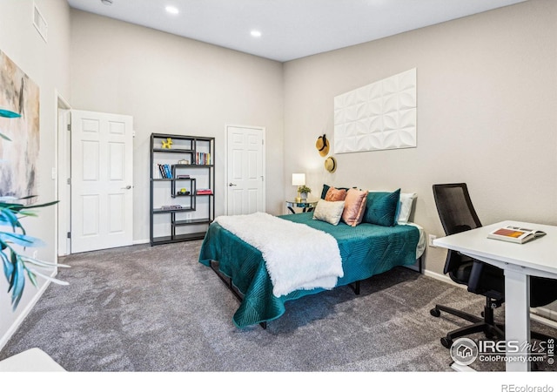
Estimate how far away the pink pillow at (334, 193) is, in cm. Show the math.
Edges: (325, 194), (346, 194)
Real size ≈ 28.0 cm
Size in the image = 346 − 325 = 21 px
Focal length ≈ 270 px
Distance from the camera = focal length × real size ÷ size in the image = 270 × 28.0 ÷ 21 = 360.0 cm
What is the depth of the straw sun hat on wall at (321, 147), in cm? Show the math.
Edges: (323, 134), (323, 157)
Real size ≈ 38.4 cm
Size in the image = 157 − 134 = 23 px
Distance from the camera = focal length × real size ÷ size in the image = 270 × 38.4 ÷ 23 = 450.8 cm
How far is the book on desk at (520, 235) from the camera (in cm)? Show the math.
Edges: (487, 237), (546, 233)
Real size ≈ 37.7 cm
Size in the image = √((546 − 487)² + (237 − 233)²) = 59 px
Distance from the camera = focal length × real size ÷ size in the image = 270 × 37.7 ÷ 59 = 172.5 cm
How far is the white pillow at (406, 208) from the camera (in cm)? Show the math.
Edges: (409, 192), (404, 223)
Real size ≈ 36.9 cm
Size in the image = √((409 − 404)² + (223 − 192)²) = 31 px
Distance from the camera = focal length × real size ÷ size in the image = 270 × 36.9 ÷ 31 = 321.4 cm
